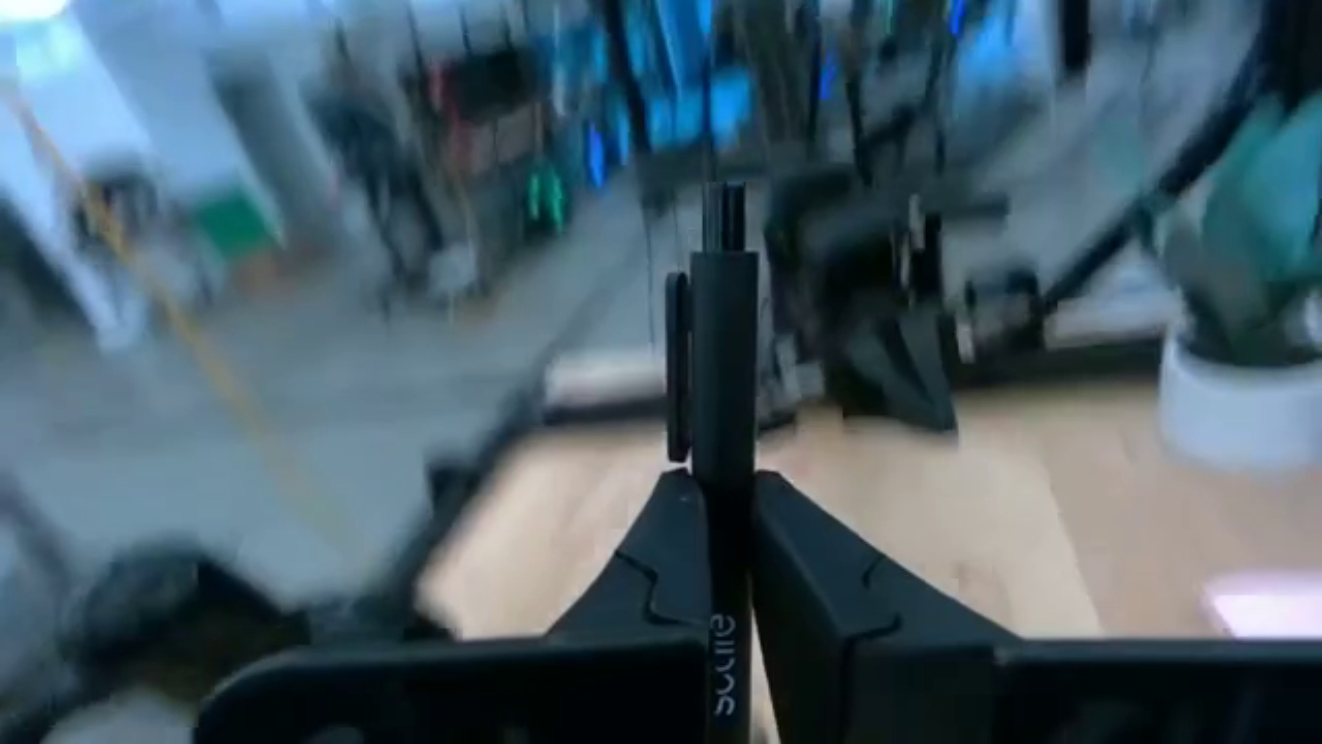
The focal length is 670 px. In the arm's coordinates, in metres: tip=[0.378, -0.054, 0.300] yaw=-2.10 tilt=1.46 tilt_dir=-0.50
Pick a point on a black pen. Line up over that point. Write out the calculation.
Black pen: at (715, 393)
Spot straight below the gripper: (728, 495)
Error right in the picture ≈ 0.002 m
Error up in the picture ≈ -0.003 m
Picture right, in the arm's axes = (cos(yaw), sin(yaw)) = (cos(-2.10), sin(-2.10)) = (-0.505, -0.863)
Picture up, in the arm's axes = (-sin(yaw), cos(yaw)) = (0.863, -0.505)
Move = error right × picture right + error up × picture up = 0.002 × (-0.505, -0.863) + (-0.003) × (0.863, -0.505) = (-0.004, 0.000) m
New position = tip + move = (0.378, -0.054) + (-0.004, 0.000) = (0.374, -0.054) m
Length of the move = √((-0.004)² + 0.000²) = 0.004 m
Lined up before moving (within 0.02 m)? 0.004 < 0.02, so yes
